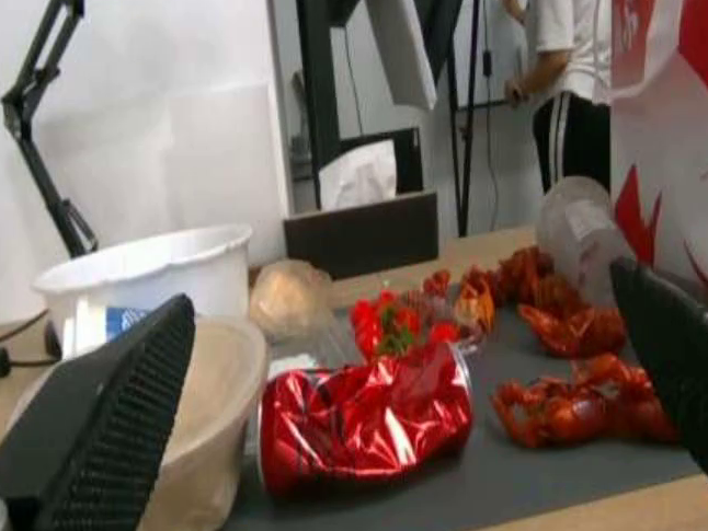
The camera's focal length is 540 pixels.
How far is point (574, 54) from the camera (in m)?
2.074
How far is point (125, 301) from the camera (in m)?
0.468
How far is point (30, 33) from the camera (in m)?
0.785
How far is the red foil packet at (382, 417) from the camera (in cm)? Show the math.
Actual span: about 12.5 cm
Endpoints: (260, 442), (471, 400)
Span in the image = sqrt((471 - 260)^2 + (442 - 400)^2) = 215 px
Distance = focal length * actual span / span in the image = 540 * 12.5 / 215 = 31.4 cm
